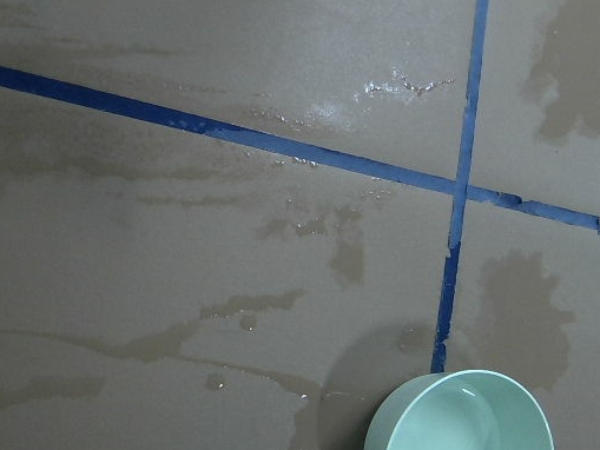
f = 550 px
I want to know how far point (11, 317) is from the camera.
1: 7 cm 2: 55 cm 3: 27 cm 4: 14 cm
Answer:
3
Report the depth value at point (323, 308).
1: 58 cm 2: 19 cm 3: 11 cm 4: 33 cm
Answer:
4
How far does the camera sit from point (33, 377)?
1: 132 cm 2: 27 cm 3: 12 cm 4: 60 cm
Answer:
2
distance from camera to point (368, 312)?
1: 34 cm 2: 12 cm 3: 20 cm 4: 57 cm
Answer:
1
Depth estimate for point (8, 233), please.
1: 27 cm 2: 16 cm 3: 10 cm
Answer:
1
